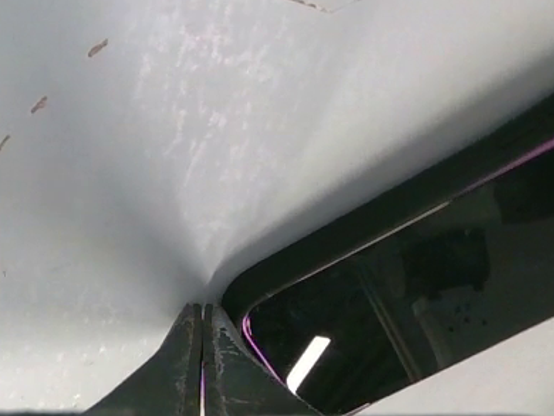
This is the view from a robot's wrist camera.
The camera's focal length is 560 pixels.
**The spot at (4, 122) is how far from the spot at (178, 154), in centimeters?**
3.6 centimeters

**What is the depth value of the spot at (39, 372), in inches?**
5.5 inches

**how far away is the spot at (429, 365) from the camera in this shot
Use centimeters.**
18.6 centimeters

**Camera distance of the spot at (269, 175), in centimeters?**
13.6 centimeters

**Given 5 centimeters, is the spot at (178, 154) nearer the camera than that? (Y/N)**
N

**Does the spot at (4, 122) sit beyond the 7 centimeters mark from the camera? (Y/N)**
Y

